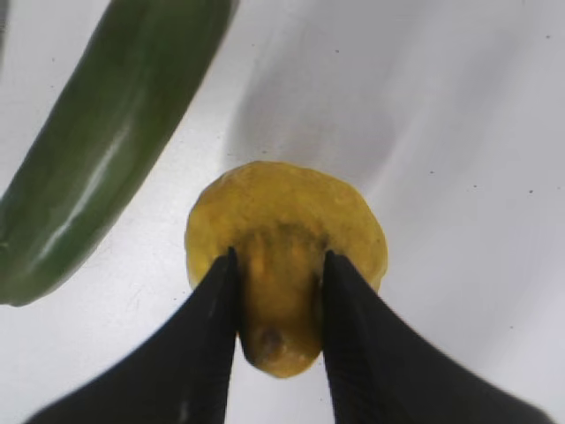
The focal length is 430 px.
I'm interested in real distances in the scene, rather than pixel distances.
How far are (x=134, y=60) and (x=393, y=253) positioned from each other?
0.151 metres

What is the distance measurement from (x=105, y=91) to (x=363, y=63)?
105 millimetres

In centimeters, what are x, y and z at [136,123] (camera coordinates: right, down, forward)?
(-5.4, -2.6, 15.7)

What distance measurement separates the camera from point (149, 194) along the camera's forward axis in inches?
8.17

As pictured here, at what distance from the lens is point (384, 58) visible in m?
0.188

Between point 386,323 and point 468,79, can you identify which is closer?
point 386,323

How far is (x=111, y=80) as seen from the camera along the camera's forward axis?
0.503ft

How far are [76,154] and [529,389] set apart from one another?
0.277 m

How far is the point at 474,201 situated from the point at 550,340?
103 mm

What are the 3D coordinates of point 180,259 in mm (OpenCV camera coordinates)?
(-53, 32, 221)

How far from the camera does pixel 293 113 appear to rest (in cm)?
19.5

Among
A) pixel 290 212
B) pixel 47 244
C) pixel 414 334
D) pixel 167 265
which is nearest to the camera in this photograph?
pixel 414 334

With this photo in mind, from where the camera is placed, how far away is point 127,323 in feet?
0.770

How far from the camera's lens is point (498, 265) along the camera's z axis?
22.8 centimetres

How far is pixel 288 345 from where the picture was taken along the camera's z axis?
0.343ft

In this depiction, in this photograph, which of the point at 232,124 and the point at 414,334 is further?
the point at 232,124

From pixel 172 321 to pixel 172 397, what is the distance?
0.083ft

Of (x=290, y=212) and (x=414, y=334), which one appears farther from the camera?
(x=290, y=212)

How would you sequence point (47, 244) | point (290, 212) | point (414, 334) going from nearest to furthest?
1. point (414, 334)
2. point (290, 212)
3. point (47, 244)

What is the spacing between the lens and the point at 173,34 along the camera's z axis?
0.150 meters

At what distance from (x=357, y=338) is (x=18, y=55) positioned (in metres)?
0.182

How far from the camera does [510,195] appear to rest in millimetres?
214

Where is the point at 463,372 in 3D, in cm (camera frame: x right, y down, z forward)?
(2.8, 2.8, 6.9)
